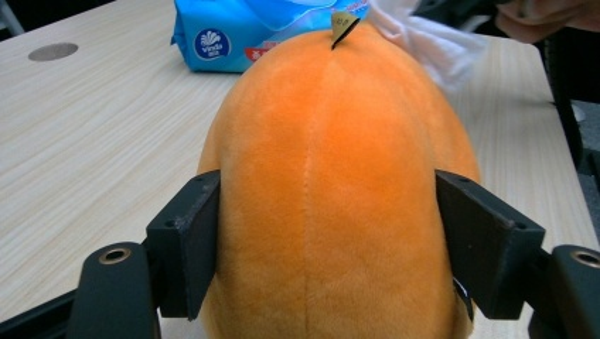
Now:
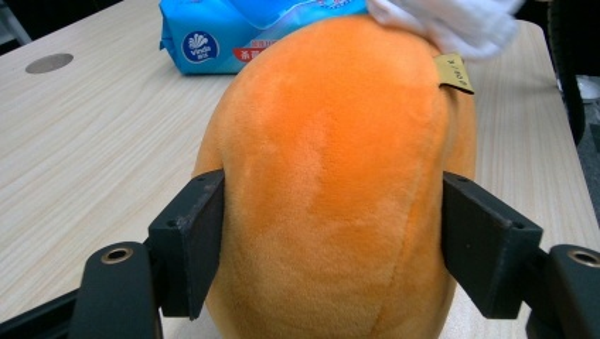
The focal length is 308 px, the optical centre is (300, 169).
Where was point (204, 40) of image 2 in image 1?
[217, 37]
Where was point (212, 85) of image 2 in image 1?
[222, 82]
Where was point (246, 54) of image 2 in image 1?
[258, 54]
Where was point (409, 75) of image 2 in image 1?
moved
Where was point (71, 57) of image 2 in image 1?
[76, 47]
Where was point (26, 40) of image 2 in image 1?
[18, 30]
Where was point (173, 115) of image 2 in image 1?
[182, 109]
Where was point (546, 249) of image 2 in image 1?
[549, 249]
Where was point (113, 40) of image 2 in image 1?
[120, 33]
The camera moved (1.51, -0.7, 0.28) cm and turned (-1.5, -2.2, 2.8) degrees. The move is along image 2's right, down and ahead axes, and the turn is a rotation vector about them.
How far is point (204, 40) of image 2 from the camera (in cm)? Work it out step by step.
Match in image 1: (217, 37)
Lens distortion: small
Corrected for the turn = (217, 37) rotated by (1.5, 2.2, -2.8) degrees = (222, 33)
Disparity in x = 222 - 204 = 18 px
Pixels from centre = 222 - 300 = -78 px
Depth = (focal length * move right - pixels from centre * move ahead) / disparity = (308 * 1.51 - (-78) * 0.28) / 18 = (465.08 - (-21.84)) / 18 = 486.92 / 18 = 27.1 cm
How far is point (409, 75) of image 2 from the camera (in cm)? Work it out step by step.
Match in image 1: it moved, so can't triangulate
Estimated depth ≈ 8.5 cm
